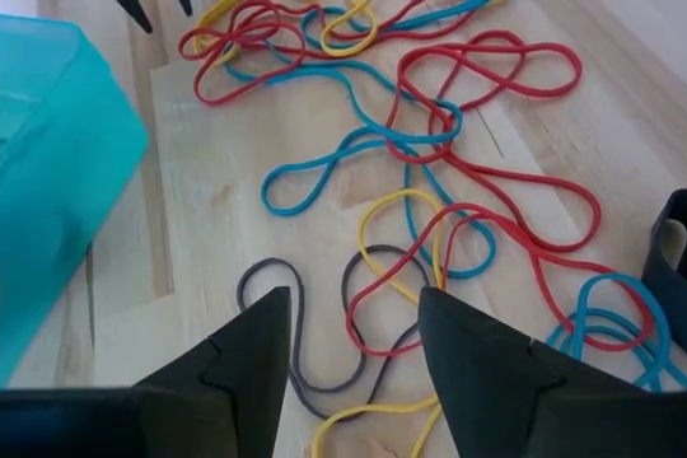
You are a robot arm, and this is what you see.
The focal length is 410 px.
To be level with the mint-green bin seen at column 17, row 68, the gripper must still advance 0.16m.
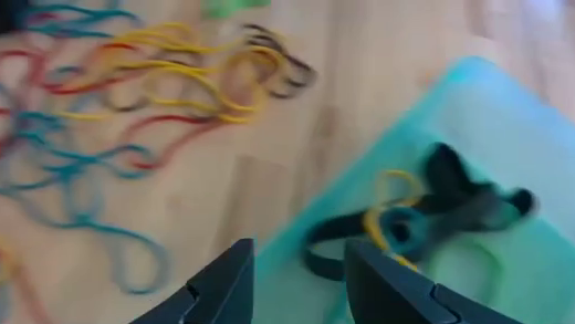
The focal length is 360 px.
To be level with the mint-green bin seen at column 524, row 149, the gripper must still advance 0.20m.
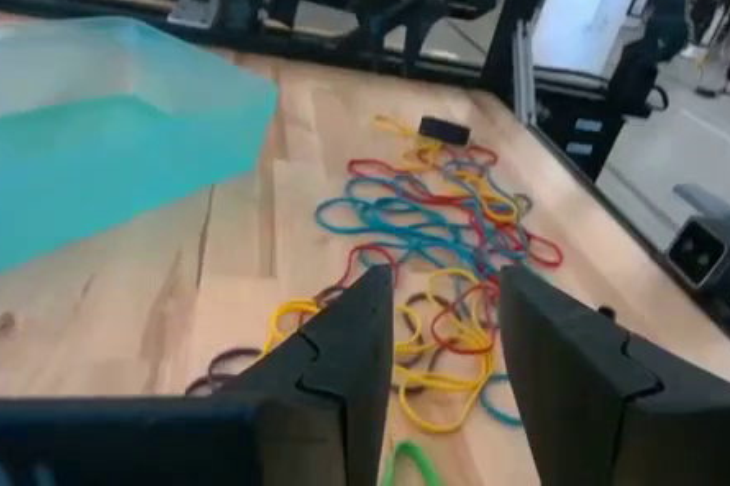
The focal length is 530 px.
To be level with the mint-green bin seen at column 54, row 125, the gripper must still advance 0.23m.
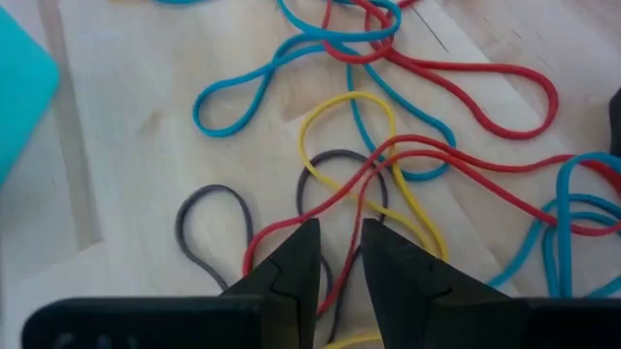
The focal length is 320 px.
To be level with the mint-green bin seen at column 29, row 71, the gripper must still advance 0.05m.
